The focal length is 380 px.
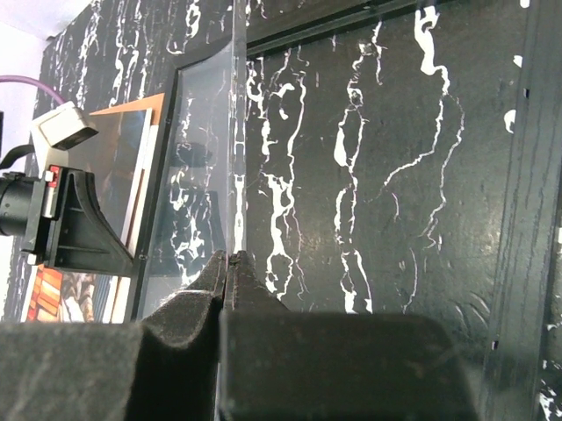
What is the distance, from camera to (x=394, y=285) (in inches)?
8.68

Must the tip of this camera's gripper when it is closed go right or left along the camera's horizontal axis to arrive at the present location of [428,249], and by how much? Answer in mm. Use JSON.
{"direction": "right", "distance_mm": 100}

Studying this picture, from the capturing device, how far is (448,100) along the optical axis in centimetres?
21.9

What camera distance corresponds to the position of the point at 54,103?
68.9 cm

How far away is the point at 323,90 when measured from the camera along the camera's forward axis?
10.89 inches

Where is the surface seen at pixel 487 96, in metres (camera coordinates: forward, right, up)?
(0.206, 0.107, 0.059)

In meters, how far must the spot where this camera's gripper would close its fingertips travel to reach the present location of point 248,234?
0.153

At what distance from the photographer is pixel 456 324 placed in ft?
0.646

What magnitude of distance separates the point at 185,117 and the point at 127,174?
115 millimetres

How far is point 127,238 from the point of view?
1.373 feet

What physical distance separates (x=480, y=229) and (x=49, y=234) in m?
0.349

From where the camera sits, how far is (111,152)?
48.1 cm

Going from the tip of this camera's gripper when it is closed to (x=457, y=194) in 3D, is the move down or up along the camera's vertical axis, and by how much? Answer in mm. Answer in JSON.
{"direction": "up", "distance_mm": 28}

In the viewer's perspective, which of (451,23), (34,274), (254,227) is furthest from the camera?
(34,274)

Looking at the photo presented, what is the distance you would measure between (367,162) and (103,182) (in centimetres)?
37.4

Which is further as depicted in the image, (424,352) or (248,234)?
(248,234)

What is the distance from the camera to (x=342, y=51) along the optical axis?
0.271 m

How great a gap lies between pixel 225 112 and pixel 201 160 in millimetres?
50

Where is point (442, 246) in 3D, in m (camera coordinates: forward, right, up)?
(0.208, 0.084, -0.019)

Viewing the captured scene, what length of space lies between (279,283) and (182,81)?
25.2 centimetres

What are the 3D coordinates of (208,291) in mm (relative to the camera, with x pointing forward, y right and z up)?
(97, -19, -21)

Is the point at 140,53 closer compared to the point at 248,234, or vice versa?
the point at 248,234

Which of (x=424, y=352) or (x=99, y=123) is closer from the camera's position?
(x=424, y=352)

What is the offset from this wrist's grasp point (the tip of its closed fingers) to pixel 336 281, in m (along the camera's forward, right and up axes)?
(0.096, 0.055, -0.026)

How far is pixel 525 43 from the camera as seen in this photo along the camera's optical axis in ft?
0.649

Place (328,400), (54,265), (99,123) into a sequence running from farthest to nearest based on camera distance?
1. (99,123)
2. (54,265)
3. (328,400)
